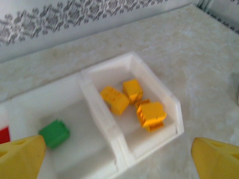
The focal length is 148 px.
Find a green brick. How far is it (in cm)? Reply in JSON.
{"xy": [54, 133], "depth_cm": 25.4}
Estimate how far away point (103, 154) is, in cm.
26.8
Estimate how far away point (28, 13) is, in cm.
34.5
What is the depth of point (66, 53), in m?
0.411
